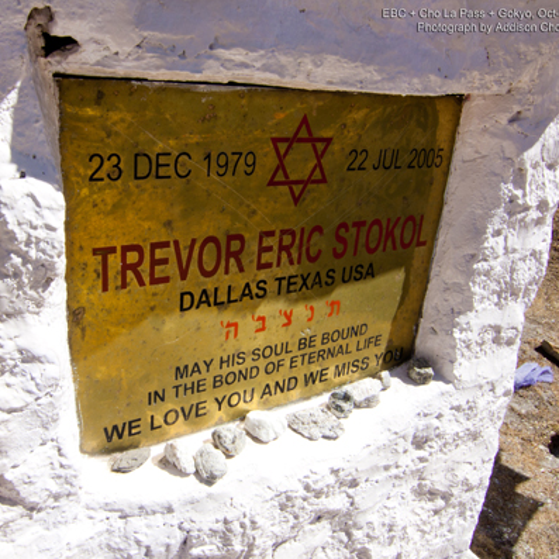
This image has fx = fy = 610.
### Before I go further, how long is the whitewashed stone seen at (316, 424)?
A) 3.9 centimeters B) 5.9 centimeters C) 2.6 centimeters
B) 5.9 centimeters

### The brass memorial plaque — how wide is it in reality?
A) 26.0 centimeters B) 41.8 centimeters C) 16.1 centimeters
B) 41.8 centimeters

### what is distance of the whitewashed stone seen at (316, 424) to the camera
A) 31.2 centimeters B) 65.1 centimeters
B) 65.1 centimeters

